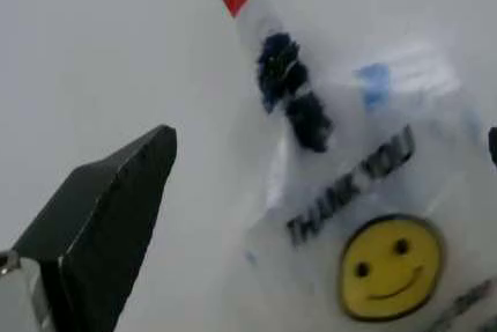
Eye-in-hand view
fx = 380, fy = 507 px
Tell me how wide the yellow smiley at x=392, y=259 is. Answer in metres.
Approximately 0.110 metres.
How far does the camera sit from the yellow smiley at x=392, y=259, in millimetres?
That's 413 millimetres.
